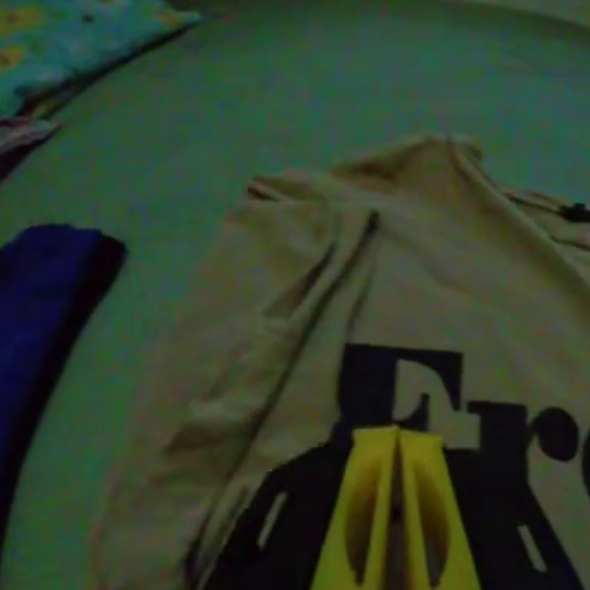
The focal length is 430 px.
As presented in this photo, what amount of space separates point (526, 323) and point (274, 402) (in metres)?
0.182

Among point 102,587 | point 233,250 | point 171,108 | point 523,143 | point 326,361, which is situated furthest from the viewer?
point 171,108

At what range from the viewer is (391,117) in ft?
1.695

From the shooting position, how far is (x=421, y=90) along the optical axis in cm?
58.4

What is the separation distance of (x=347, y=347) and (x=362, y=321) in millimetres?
23

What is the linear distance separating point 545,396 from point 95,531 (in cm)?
29.6

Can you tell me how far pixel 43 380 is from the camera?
297 mm

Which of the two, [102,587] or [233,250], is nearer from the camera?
[102,587]

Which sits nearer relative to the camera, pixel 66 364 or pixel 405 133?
pixel 66 364

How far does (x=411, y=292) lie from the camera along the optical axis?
302 mm

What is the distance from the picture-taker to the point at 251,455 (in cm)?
23.4

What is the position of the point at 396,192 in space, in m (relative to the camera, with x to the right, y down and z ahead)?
(0.084, -0.094, 0.382)

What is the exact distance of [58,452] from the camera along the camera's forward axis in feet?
0.882

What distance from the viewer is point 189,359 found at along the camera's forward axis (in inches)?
11.20

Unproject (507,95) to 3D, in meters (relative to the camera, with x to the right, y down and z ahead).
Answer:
(0.284, -0.321, 0.581)

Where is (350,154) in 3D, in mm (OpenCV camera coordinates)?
(51, -149, 454)

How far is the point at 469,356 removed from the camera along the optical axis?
0.861 ft

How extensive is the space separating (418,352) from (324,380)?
6.5cm

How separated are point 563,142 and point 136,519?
58.6cm

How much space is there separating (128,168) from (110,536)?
43.5cm

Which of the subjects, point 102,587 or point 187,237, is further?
point 187,237

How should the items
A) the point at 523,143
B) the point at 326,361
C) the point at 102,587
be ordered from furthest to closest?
the point at 523,143
the point at 326,361
the point at 102,587

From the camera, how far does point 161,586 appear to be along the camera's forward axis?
178 mm
